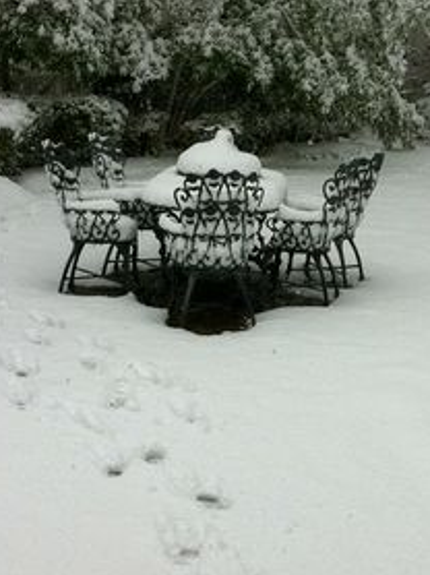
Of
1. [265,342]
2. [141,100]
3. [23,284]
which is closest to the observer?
[265,342]

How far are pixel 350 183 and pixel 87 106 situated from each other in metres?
7.18

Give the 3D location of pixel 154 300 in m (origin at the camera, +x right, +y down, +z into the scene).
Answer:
(-0.44, 0.10, 8.15)

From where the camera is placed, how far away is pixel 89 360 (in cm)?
638

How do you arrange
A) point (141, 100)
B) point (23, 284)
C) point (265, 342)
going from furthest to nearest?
1. point (141, 100)
2. point (23, 284)
3. point (265, 342)

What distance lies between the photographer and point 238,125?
1652 cm

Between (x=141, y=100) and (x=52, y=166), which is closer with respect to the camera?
(x=52, y=166)

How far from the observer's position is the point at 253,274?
8.73 m

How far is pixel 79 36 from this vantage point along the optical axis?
1400cm

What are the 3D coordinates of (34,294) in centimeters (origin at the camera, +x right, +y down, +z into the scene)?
(-128, 5, 801)

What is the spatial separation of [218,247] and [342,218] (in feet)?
4.15

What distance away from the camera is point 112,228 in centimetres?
828

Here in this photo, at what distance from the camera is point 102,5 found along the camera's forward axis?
14.4 meters

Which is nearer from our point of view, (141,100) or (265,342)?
(265,342)

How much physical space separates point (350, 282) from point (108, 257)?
1951 millimetres

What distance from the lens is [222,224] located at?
25.5ft

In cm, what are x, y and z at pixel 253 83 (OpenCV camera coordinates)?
(55, -294, 1589)

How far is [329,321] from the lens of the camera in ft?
24.8

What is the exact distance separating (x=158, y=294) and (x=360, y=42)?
28.7 feet

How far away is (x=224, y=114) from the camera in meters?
16.9

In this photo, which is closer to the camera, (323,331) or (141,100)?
(323,331)

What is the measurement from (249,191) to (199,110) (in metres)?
9.97

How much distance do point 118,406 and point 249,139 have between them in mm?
12066
